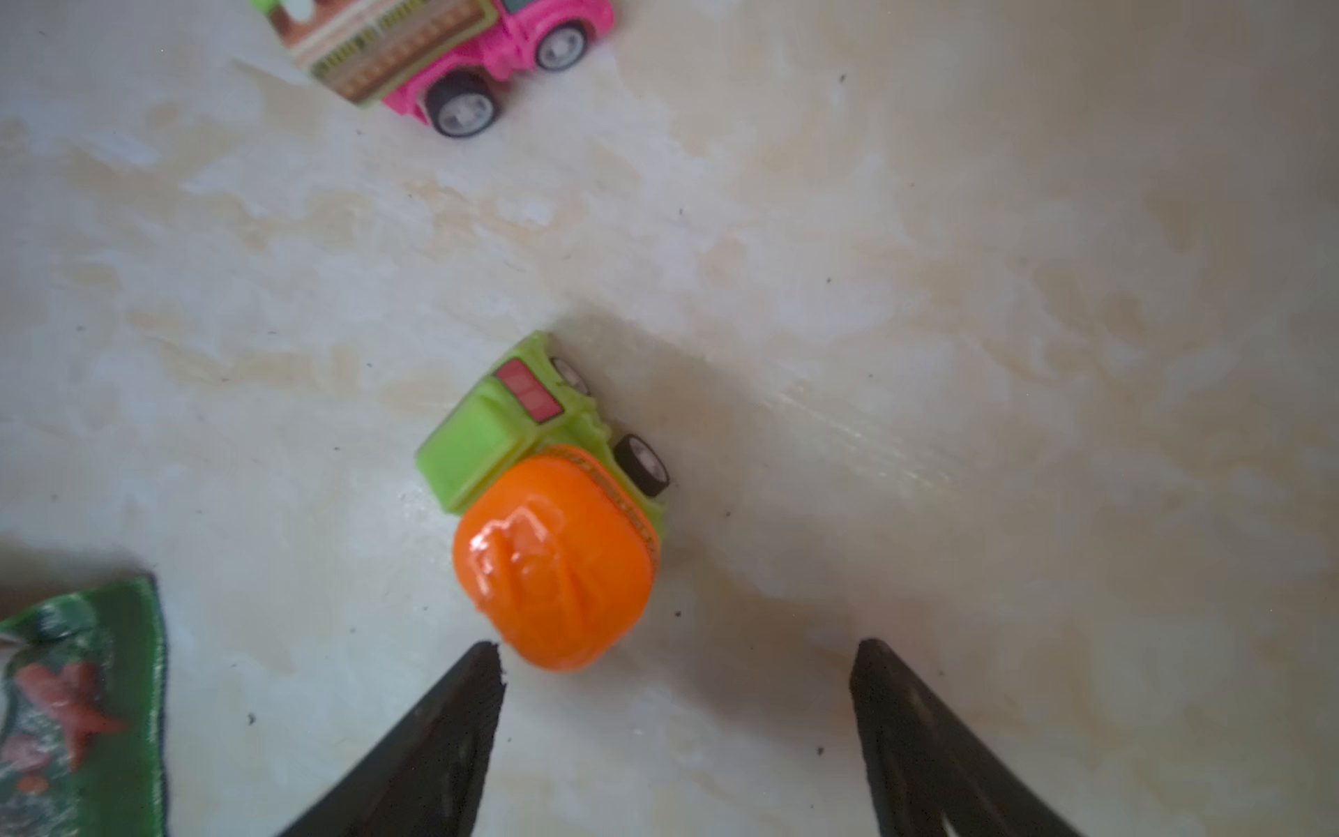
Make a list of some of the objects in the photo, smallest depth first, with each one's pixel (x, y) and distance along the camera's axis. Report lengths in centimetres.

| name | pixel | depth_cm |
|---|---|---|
| green orange toy truck | [558, 538] | 6.7 |
| pink toy truck | [430, 61] | 7.9 |

